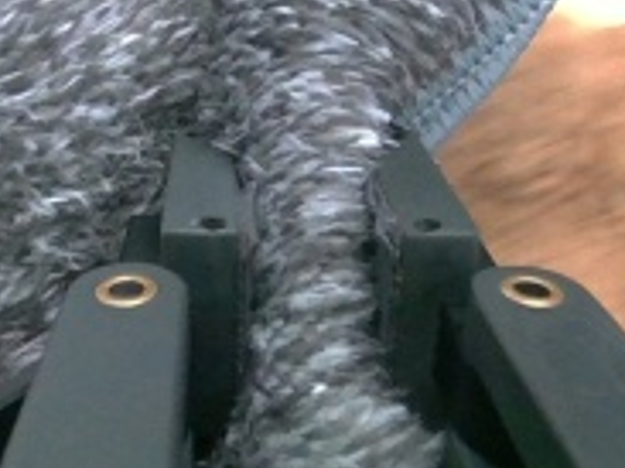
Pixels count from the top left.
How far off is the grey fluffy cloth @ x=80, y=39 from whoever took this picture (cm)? About 11.7 centimetres.
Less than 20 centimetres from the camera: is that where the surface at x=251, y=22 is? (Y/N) Y.
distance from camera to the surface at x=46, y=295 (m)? About 0.117 metres.
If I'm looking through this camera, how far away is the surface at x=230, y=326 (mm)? About 88 millimetres.
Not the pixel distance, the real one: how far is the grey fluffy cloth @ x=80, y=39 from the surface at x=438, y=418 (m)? About 0.080 metres.
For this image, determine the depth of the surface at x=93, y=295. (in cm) About 7.7 centimetres.
